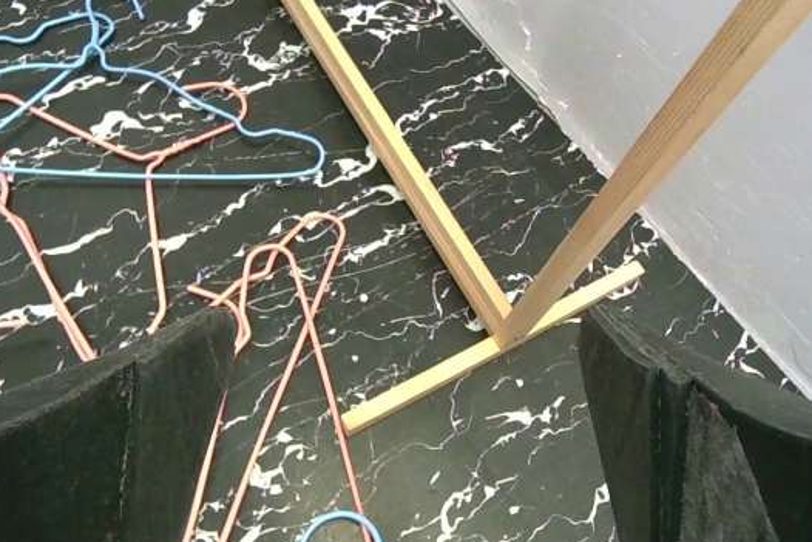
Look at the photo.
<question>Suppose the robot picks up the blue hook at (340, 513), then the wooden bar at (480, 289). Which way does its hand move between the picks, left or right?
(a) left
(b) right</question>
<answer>b</answer>
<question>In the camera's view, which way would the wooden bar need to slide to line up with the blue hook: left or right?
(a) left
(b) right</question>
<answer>a</answer>
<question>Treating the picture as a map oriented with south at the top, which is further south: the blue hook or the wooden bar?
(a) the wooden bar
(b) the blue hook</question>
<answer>a</answer>
